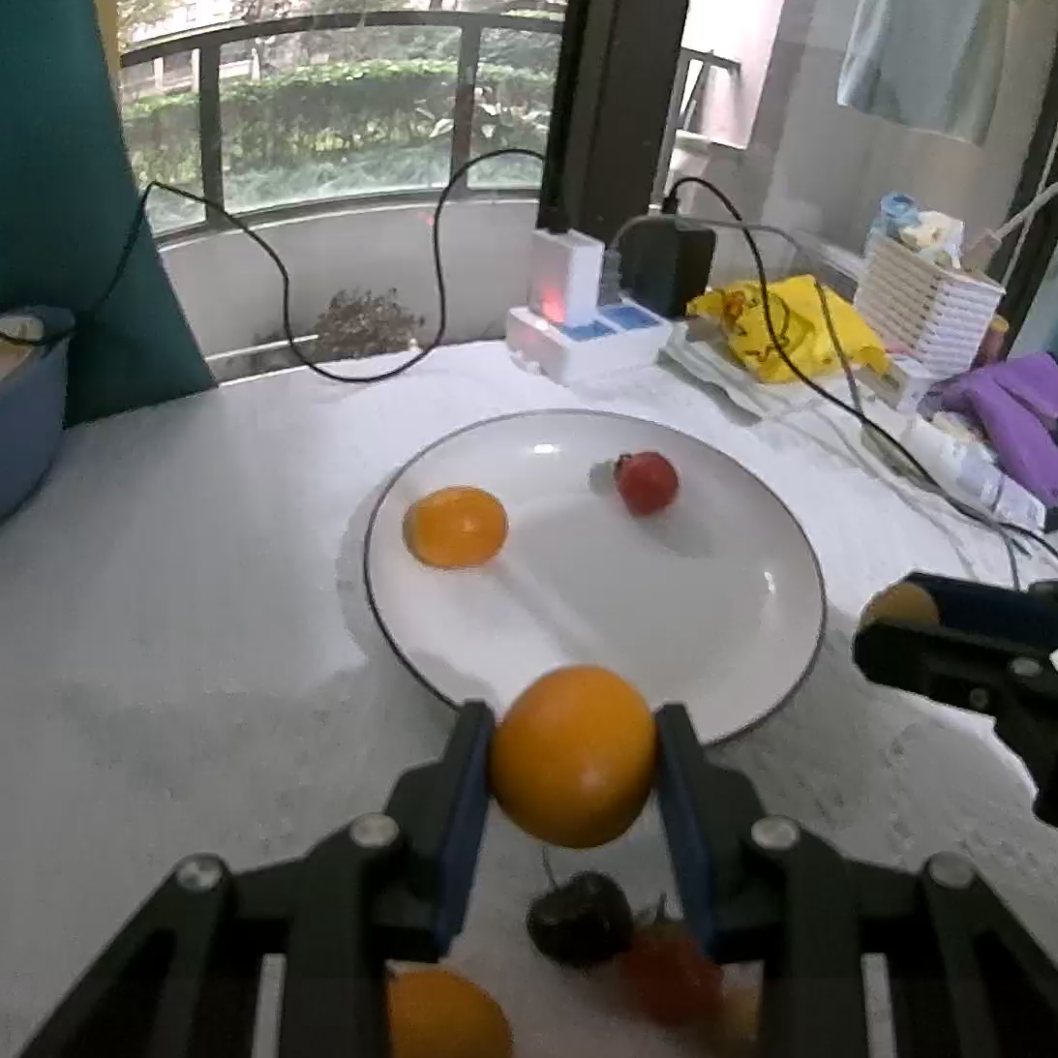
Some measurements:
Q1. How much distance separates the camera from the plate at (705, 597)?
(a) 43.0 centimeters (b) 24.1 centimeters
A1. (b) 24.1 centimeters

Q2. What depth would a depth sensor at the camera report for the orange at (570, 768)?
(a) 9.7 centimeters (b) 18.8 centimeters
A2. (a) 9.7 centimeters

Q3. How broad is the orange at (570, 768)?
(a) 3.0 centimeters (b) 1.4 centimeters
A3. (a) 3.0 centimeters

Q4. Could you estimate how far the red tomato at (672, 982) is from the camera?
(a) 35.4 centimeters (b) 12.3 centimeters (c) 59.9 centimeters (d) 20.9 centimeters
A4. (b) 12.3 centimeters

